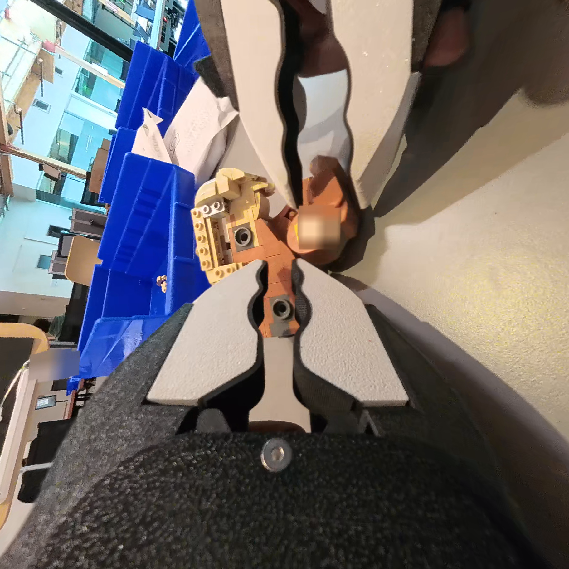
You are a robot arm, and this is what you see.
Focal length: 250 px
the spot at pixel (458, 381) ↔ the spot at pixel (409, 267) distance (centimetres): 5.1
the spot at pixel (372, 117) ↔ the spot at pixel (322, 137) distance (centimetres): 9.5
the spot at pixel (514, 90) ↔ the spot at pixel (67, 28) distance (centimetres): 783.3
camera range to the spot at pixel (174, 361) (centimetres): 7.2
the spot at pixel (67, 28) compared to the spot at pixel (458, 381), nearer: spot at pixel (458, 381)
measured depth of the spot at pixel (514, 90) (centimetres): 10.1
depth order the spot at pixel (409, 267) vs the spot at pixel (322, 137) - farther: spot at pixel (322, 137)
